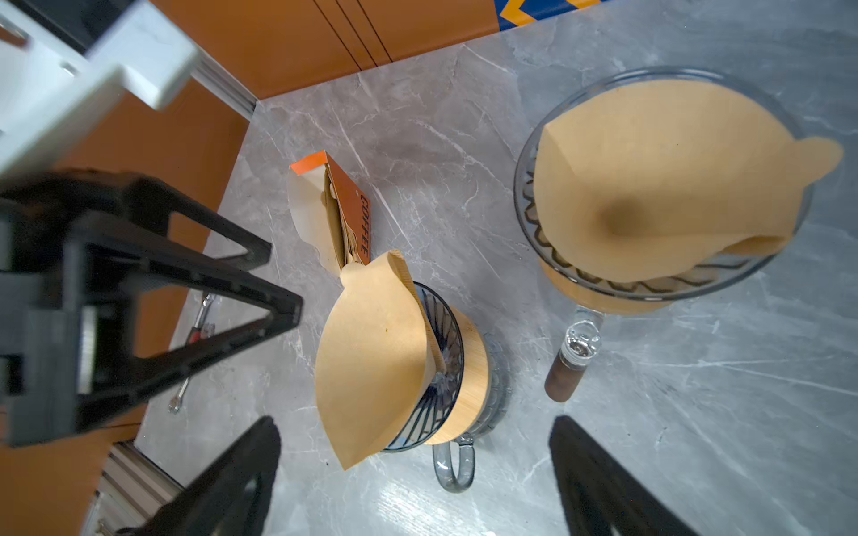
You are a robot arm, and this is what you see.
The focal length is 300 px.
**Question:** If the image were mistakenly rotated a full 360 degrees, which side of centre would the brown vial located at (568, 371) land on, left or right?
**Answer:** Right

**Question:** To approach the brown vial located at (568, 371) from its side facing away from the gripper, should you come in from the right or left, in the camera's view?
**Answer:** Right

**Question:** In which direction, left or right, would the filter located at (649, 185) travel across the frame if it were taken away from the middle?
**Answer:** Right

